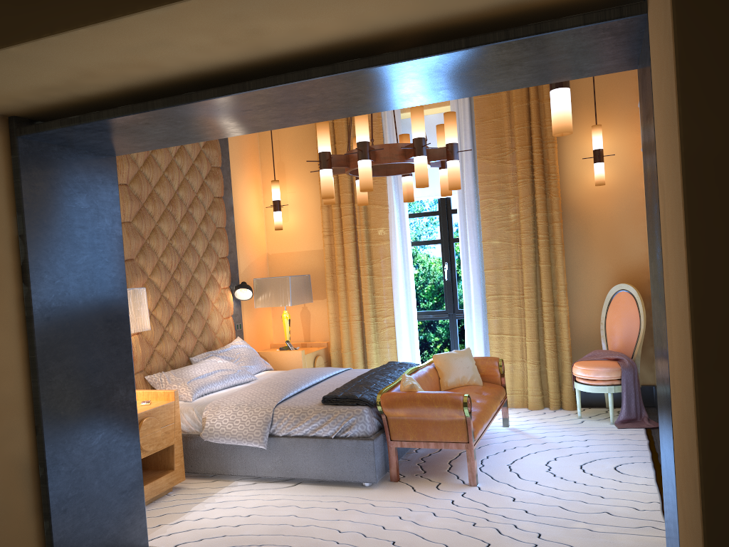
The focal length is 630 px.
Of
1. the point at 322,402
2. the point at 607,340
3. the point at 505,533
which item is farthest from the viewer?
the point at 607,340

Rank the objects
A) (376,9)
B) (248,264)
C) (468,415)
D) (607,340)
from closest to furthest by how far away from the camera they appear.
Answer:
(376,9), (468,415), (607,340), (248,264)

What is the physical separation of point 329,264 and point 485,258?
1624 millimetres

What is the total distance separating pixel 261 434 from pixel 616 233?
3.68 m

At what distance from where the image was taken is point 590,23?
1849 millimetres

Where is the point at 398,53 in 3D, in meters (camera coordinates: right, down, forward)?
(0.11, -0.76, 2.06)

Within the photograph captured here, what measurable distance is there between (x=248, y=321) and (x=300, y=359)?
799mm

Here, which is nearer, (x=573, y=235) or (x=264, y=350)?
(x=573, y=235)

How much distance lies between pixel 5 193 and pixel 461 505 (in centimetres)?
289

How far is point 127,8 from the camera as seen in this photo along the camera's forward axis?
1.76 meters

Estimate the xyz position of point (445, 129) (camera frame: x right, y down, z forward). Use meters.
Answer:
(0.56, -1.09, 4.37)

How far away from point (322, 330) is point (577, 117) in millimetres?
3345

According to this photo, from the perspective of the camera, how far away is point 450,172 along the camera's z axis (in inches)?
172

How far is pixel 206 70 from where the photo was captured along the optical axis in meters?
2.28

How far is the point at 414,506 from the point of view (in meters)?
3.77

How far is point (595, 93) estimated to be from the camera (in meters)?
5.79

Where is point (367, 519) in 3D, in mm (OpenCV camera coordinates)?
(18, 1337, 3626)

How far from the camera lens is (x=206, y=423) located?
4451 mm

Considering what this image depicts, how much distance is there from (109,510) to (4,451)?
657 mm

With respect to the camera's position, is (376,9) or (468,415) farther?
(468,415)

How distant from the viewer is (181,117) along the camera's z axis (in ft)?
8.34

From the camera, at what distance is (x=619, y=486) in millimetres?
3856
